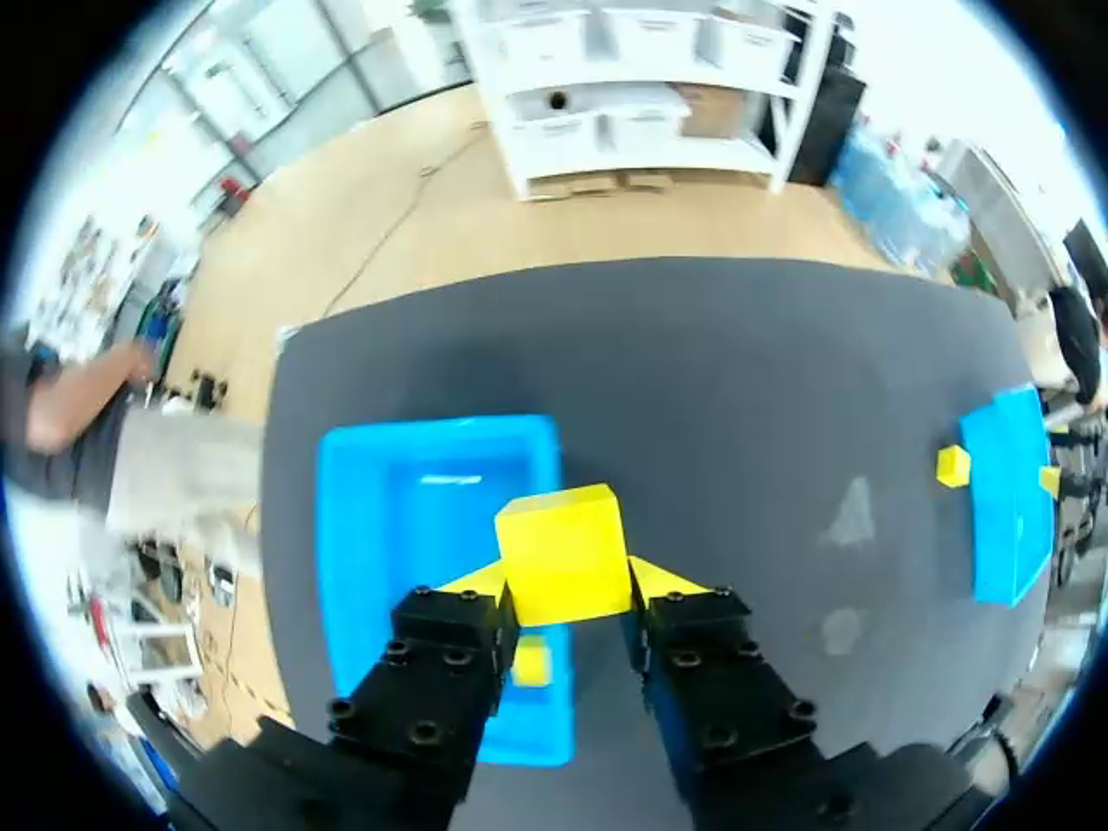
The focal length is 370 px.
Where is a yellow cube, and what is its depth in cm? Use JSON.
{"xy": [563, 553], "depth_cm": 10.6}
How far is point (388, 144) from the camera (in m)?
1.582
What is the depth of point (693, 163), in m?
1.071
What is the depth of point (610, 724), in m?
0.214
